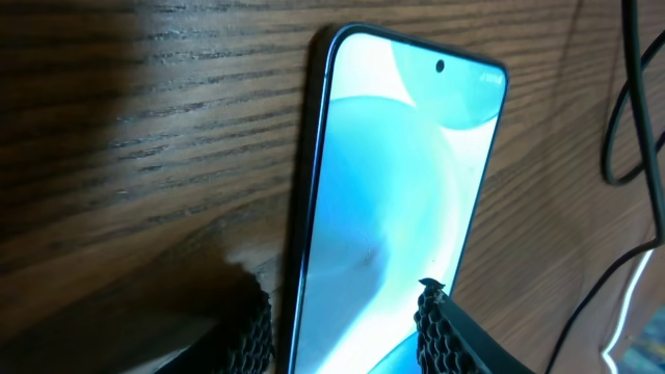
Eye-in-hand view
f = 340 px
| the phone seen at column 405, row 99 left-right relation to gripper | right |
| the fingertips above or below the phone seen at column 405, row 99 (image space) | below |
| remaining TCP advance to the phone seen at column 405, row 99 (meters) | 0.02 |
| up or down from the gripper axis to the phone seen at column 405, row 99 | up |
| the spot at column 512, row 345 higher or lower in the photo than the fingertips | lower |
